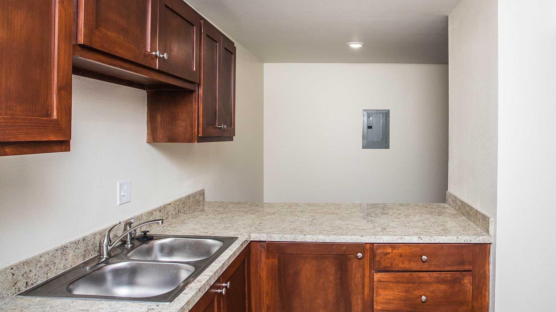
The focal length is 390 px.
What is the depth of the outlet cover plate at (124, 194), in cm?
195.8
